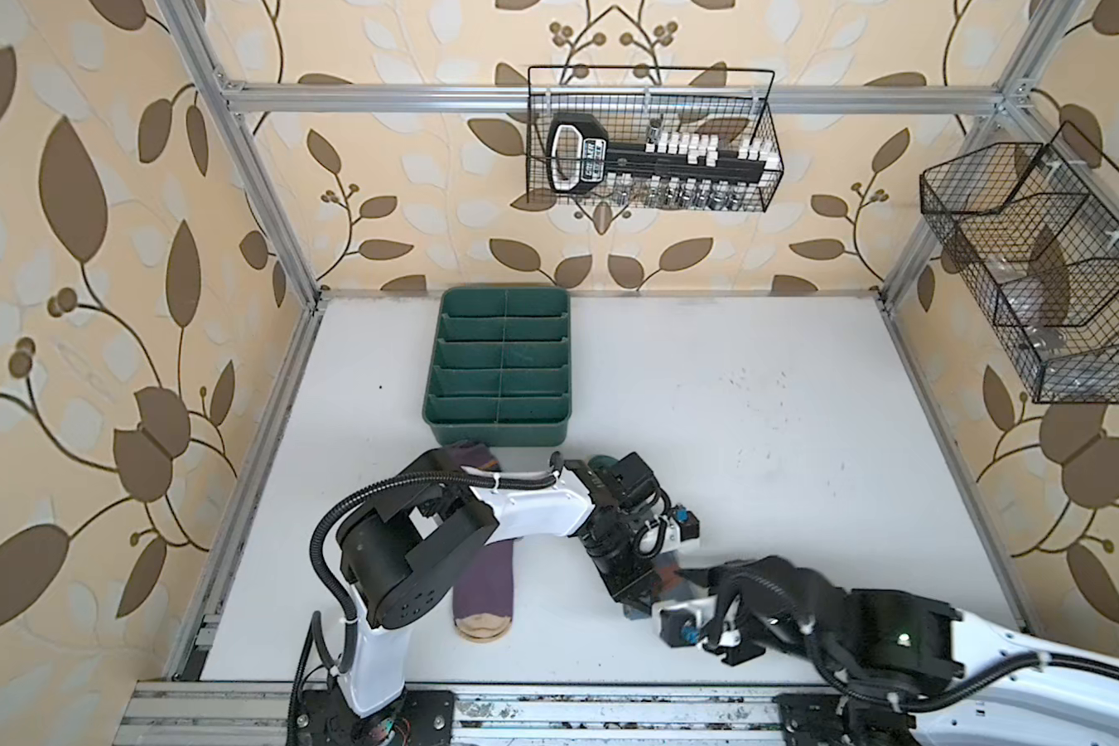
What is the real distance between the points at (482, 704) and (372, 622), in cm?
35.1
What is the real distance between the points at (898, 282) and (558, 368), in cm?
71.2
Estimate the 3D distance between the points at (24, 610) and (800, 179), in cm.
119.7
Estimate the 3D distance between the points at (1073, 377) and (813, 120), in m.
0.535
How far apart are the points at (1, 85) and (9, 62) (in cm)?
2.5
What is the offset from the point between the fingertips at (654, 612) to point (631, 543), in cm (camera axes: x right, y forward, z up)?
-3.7, -4.5, 10.7
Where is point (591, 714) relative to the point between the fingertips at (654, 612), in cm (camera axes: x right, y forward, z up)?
-8.9, -6.6, -10.1
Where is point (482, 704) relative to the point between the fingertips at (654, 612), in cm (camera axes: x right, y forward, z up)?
-22.7, -5.9, -9.2
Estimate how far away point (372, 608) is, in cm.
49.6
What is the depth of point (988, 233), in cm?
88.7
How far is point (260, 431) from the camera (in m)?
1.089
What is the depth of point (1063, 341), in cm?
73.3
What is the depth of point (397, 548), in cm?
50.3
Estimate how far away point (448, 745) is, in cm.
73.6
